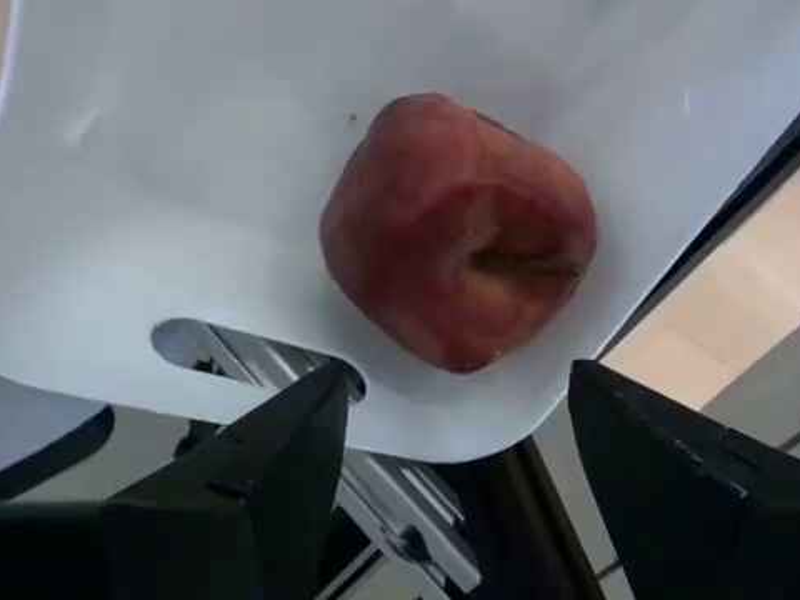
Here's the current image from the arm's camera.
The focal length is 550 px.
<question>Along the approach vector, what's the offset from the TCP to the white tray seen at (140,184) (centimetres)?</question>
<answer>7.6</answer>
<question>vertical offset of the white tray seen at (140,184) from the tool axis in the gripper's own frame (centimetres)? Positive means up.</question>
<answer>3.0</answer>
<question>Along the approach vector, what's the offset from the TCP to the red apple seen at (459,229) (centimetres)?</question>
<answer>2.2</answer>
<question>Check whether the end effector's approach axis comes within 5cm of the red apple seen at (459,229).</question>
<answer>Yes</answer>
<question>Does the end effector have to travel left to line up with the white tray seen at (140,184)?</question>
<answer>Yes</answer>
